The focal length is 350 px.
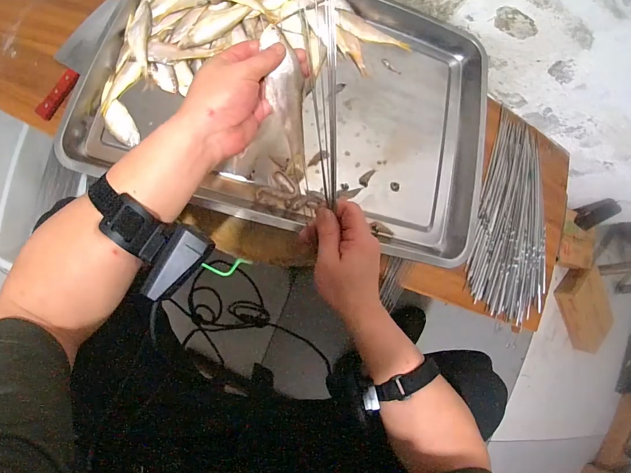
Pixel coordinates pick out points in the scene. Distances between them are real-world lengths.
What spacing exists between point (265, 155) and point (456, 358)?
0.38 meters

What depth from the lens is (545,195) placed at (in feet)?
2.12

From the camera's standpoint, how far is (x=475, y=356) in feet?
1.51

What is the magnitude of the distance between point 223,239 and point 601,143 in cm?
81.1

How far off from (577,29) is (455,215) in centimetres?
37.2

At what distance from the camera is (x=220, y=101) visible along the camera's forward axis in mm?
258

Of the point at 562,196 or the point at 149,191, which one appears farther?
the point at 562,196

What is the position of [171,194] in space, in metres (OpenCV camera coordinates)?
(-0.117, -0.032, 0.269)

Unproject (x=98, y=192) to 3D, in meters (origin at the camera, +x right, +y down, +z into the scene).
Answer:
(-0.173, -0.031, 0.241)

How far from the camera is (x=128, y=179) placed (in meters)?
0.24

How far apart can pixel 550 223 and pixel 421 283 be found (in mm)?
355

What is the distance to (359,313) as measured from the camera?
1.129ft

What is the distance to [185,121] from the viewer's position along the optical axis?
254 millimetres

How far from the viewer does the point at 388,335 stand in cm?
33.7

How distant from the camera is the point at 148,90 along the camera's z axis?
44.6 centimetres

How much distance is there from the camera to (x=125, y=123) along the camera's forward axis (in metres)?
0.41

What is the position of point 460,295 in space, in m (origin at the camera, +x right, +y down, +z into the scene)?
(0.257, 0.108, 0.586)

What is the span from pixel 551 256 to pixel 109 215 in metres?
0.79

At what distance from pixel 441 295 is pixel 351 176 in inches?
10.54
